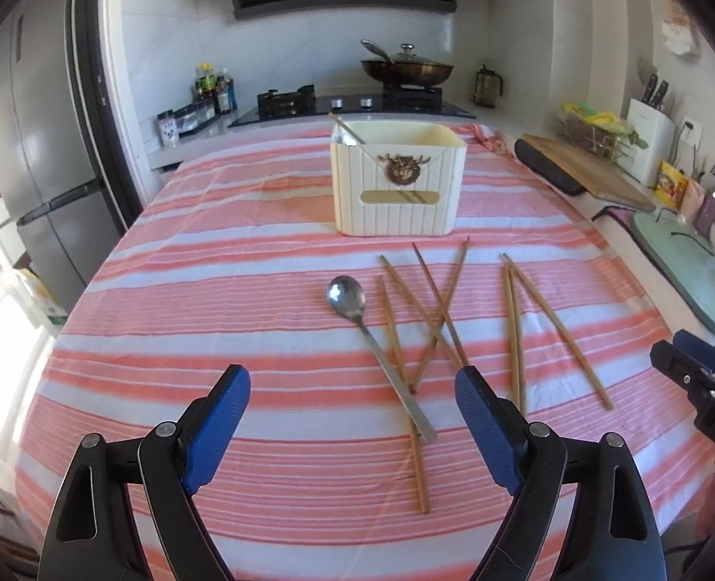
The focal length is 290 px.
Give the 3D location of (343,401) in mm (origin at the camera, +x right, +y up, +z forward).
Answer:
(-11, -88, 221)

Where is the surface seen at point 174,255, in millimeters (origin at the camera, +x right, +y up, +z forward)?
(-261, 50, 360)

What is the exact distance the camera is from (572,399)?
203 millimetres

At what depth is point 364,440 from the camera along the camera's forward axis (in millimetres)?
198

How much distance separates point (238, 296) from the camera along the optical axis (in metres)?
0.305

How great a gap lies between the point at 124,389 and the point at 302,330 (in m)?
0.202

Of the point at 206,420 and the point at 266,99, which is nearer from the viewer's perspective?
the point at 206,420

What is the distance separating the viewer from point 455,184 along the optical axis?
32.6cm

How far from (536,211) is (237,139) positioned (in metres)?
0.714

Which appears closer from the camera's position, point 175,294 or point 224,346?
point 224,346

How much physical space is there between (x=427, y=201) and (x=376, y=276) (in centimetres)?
11.6

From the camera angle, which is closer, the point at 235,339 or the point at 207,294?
the point at 235,339

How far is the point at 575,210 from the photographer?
0.440m

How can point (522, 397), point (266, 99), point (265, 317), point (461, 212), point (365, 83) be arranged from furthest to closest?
point (365, 83)
point (266, 99)
point (461, 212)
point (265, 317)
point (522, 397)

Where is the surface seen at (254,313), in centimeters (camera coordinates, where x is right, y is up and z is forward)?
(-10.5, -2.3, 28.8)

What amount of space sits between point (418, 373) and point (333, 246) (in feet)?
0.637

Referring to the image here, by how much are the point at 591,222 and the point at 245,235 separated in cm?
57.5

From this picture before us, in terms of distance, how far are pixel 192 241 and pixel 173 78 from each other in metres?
0.855

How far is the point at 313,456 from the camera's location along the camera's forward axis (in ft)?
0.619

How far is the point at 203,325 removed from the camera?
0.276 metres

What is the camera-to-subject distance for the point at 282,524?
0.488ft

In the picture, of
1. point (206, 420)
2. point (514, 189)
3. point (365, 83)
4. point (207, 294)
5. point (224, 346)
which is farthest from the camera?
point (365, 83)

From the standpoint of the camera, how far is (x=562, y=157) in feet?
1.518
